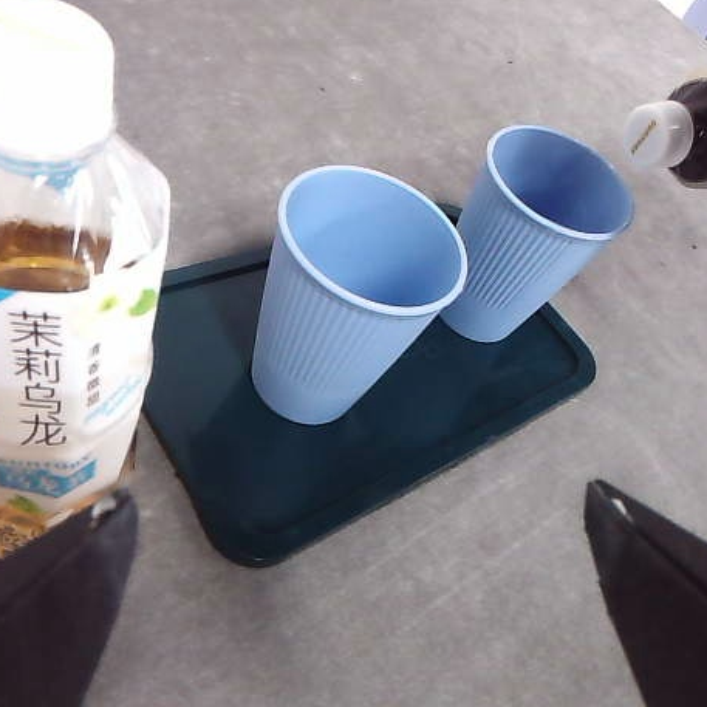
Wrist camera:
Q: Going from the bottom of the image toward the top, which do you get to later: the bottle at (27, 218) or the white ribbed cap at (33, 61)?
a) the white ribbed cap b) the bottle
A: a
Q: Does dragging the white ribbed cap at (33, 61) leftward take it away from the middle of the image?
a) yes b) no
A: a
Q: Looking at this photo's reflection in a mirror, which side of the picture is the white ribbed cap at (33, 61) on, left or right?
a) left b) right
A: b
Q: Which half of the photo would you search to find the bottle at (27, 218), left or right?
a) right b) left
A: b
